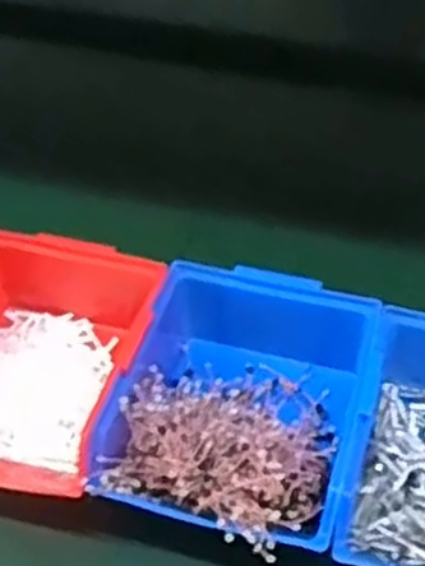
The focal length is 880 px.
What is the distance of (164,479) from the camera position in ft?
1.43

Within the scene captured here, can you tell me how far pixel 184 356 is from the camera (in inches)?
20.84

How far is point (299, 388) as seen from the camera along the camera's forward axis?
1.662 ft

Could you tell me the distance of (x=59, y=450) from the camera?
0.49 m

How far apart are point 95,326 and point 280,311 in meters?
0.12

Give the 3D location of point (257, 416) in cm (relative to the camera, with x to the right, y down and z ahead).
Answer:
(2.4, 7.1, 47.6)

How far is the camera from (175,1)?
129.6 cm

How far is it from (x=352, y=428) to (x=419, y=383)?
10.0cm

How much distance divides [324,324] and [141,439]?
0.388 feet

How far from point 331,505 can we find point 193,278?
151 millimetres

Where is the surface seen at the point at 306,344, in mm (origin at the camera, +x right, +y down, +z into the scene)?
(55, 35, 507)

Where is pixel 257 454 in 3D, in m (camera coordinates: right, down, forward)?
(0.023, 0.086, 0.450)

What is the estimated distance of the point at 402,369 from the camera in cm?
51.3

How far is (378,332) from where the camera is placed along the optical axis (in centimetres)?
46.6

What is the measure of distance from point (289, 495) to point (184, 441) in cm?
5.9

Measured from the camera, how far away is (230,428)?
462 millimetres

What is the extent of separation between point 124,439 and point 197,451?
0.04 m

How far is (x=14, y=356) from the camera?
0.52 metres
